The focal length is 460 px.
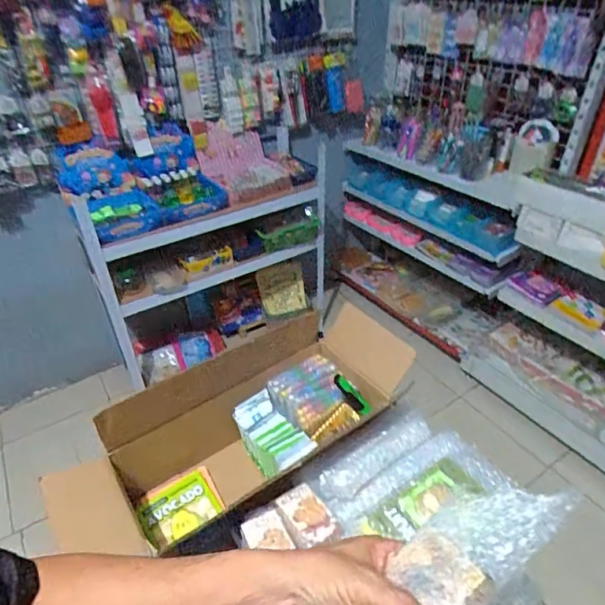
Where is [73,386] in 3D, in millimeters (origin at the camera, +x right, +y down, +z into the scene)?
(-927, 340, 1841)

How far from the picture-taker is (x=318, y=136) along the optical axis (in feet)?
7.28

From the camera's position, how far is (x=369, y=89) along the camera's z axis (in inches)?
83.56

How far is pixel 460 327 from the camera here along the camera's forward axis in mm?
1944

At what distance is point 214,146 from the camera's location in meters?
1.82

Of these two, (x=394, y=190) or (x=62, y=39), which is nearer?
(x=62, y=39)

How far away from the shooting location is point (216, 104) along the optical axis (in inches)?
67.10

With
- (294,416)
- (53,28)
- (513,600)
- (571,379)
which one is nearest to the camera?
(513,600)

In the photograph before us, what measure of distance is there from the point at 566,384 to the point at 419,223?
0.87 meters

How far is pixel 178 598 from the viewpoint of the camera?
0.36m

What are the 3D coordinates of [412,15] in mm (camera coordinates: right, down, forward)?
(480, -1256, 1996)

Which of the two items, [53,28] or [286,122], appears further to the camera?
[286,122]

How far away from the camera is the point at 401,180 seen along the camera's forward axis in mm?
1999

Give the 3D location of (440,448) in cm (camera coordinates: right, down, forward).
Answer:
(19.3, 20.4, 63.6)

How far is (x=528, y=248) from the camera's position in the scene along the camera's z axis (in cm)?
160.1

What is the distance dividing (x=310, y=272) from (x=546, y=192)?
40.54 inches

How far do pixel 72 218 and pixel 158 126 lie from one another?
1.401 feet

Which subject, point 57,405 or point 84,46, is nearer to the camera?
point 84,46

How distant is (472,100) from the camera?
5.901ft

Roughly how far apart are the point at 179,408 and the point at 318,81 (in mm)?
1645

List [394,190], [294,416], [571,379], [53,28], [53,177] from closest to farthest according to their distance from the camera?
1. [294,416]
2. [53,28]
3. [53,177]
4. [571,379]
5. [394,190]

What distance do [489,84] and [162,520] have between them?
183.2cm

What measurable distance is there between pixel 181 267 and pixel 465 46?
4.619 feet
